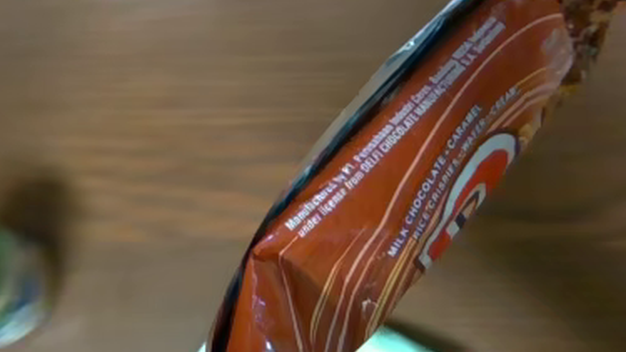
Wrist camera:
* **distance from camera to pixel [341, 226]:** 0.086 m
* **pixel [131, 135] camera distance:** 0.350 m
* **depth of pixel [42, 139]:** 0.351 m
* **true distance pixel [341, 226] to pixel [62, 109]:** 0.329 m
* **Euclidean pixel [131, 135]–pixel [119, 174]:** 0.028 m
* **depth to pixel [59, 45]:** 0.375 m
